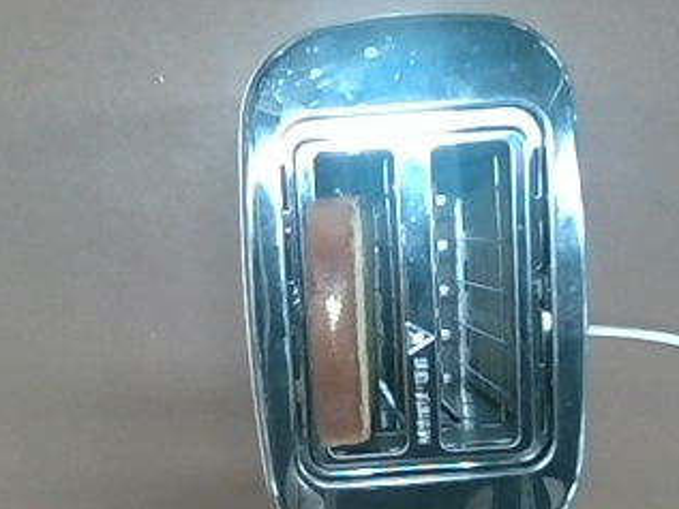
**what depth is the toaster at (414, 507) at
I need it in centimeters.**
38.7 centimeters

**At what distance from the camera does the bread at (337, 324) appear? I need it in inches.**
12.8 inches

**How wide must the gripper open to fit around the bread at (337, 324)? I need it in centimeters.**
2.3 centimeters

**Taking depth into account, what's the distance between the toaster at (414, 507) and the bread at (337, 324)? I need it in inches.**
4.4 inches

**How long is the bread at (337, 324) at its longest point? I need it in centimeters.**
10.3 centimeters

